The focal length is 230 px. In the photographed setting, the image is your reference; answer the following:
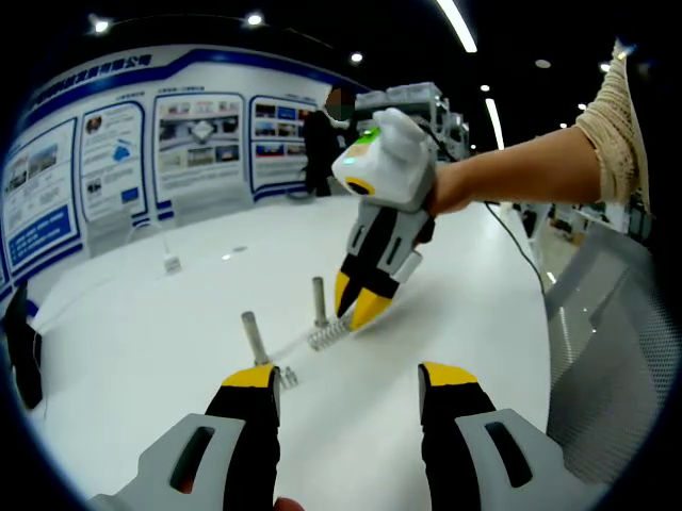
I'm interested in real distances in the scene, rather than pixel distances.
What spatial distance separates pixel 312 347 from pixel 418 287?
0.184 m

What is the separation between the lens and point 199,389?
0.149m

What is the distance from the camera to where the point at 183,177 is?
1550 millimetres

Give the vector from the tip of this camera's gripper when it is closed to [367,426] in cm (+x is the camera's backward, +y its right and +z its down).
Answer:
(-1.7, 1.3, 6.3)

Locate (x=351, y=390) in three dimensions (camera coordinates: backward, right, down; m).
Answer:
(-0.166, 0.005, 0.107)

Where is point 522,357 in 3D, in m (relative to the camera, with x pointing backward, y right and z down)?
(-0.170, 0.192, 0.103)

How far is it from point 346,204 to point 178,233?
762 mm

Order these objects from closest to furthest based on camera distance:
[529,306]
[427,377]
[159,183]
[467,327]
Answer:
[427,377], [467,327], [529,306], [159,183]

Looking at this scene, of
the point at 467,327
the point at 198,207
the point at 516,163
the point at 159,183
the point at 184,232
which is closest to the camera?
the point at 516,163

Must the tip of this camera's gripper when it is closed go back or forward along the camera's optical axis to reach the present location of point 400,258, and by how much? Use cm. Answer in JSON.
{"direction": "forward", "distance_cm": 7.8}

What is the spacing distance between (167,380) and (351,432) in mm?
179

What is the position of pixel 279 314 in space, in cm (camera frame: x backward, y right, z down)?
(-26.6, -8.0, 6.6)

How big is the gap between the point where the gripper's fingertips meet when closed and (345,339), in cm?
11.4

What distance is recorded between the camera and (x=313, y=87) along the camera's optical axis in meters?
2.250

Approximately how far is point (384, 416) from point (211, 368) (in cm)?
16.4

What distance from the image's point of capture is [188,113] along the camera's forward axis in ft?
4.416

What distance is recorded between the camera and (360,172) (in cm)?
16.6

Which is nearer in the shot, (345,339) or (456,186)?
(456,186)

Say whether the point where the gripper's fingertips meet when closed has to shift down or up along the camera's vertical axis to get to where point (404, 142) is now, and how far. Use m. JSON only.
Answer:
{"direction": "up", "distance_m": 0.147}

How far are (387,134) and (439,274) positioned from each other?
279 mm

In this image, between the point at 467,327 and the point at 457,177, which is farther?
the point at 467,327

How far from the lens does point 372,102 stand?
7.549ft

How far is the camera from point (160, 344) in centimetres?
19.0

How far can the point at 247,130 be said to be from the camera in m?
1.875

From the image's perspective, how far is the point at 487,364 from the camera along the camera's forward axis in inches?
6.84

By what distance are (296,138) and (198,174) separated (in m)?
1.217
